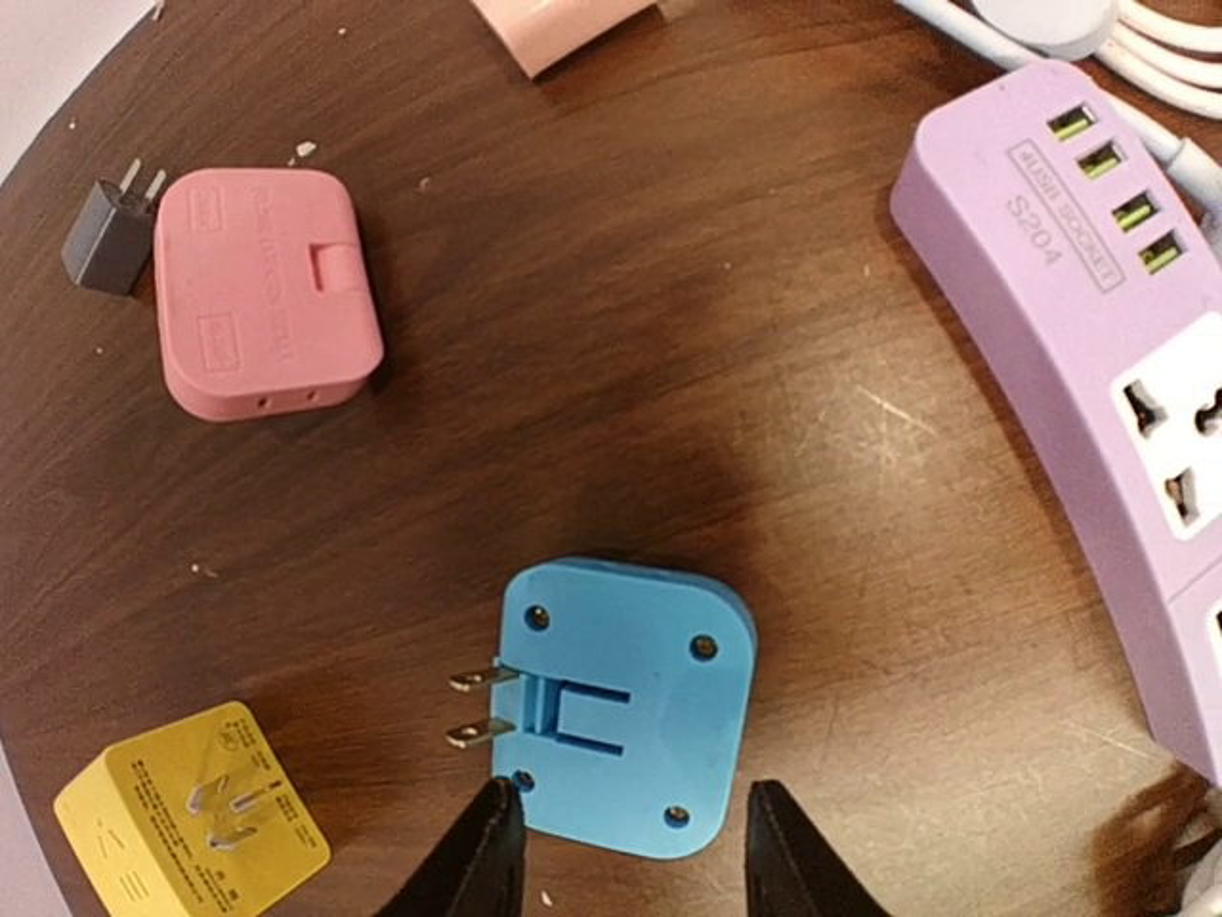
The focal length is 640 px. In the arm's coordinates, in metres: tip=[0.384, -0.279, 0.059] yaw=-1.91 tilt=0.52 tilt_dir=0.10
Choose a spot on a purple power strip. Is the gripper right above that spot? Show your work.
Purple power strip: at (1106, 363)
Spot straight below the gripper: (672, 738)
Offset right in the image ≈ 0.083 m
Offset up in the image ≈ 0.074 m
Image right, in the arm's axes = (cos(yaw), sin(yaw)) = (cos(-1.91), sin(-1.91)) = (-0.333, -0.943)
Image up, in the arm's axes = (-sin(yaw), cos(yaw)) = (0.943, -0.333)
Move = offset right · image right + offset up · image up = 0.083 · (-0.333, -0.943) + 0.074 · (0.943, -0.333) = (0.042, -0.103) m
New position = tip + move = (0.384, -0.279) + (0.042, -0.103) = (0.426, -0.382) m
Length of the move = √(0.042² + (-0.103)²) = 0.111 m
Lined up (within 0.02 m)? 0.111 ≥ 0.02, so no
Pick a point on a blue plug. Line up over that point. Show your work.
Blue plug: at (621, 698)
Spot straight below the gripper: (672, 738)
Offset right in the image ≈ -0.012 m
Offset up in the image ≈ 0.007 m
Image right, in the arm's axes = (cos(yaw), sin(yaw)) = (cos(-1.91), sin(-1.91)) = (-0.333, -0.943)
Image up, in the arm's axes = (-sin(yaw), cos(yaw)) = (0.943, -0.333)
Move = offset right · image right + offset up · image up = -0.012 · (-0.333, -0.943) + 0.007 · (0.943, -0.333) = (0.011, 0.009) m
New position = tip + move = (0.384, -0.279) + (0.011, 0.009) = (0.395, -0.270) m
Length of the move = √(0.011² + 0.009²) = 0.014 m
Lined up before moving (within 0.02 m)? 0.014 < 0.02, so yes
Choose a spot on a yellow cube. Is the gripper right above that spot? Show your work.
Yellow cube: at (191, 822)
Spot straight below the gripper: (672, 738)
Offset right in the image ≈ -0.127 m
Offset up in the image ≈ -0.040 m
Image right, in the arm's axes = (cos(yaw), sin(yaw)) = (cos(-1.91), sin(-1.91)) = (-0.333, -0.943)
Image up, in the arm's axes = (-sin(yaw), cos(yaw)) = (0.943, -0.333)
Move = offset right · image right + offset up · image up = -0.127 · (-0.333, -0.943) + (-0.040) · (0.943, -0.333) = (0.005, 0.133) m
New position = tip + move = (0.384, -0.279) + (0.005, 0.133) = (0.389, -0.146) m
Length of the move = √(0.005² + 0.133²) = 0.133 m
Lined up (within 0.02 m)? 0.133 ≥ 0.02, so no
